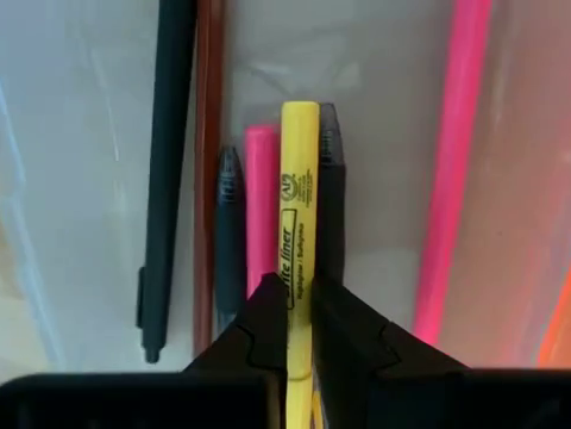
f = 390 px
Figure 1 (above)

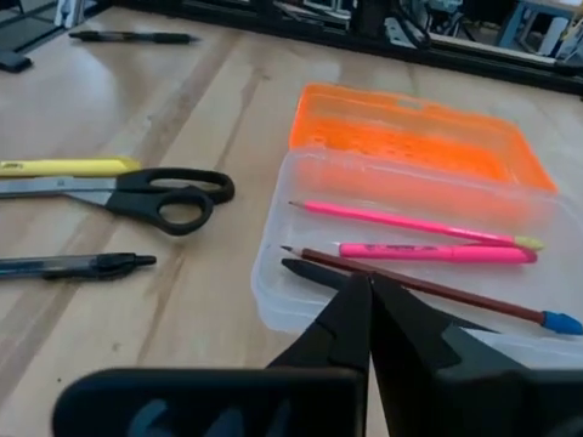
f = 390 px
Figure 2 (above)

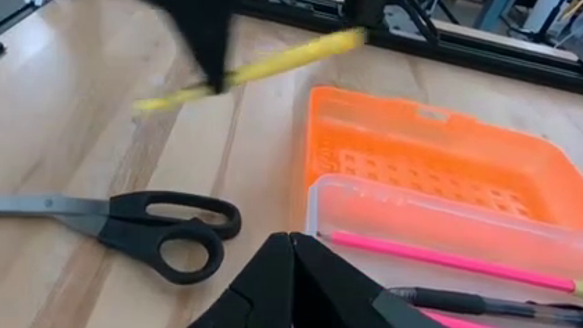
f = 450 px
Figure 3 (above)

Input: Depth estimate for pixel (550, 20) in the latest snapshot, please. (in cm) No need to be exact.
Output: 332
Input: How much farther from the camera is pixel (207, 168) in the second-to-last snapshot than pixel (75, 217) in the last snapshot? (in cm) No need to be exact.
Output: 8
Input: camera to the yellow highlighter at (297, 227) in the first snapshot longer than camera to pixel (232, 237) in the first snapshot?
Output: No
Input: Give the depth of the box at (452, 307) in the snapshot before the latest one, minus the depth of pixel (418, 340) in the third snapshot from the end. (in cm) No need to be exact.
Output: 16
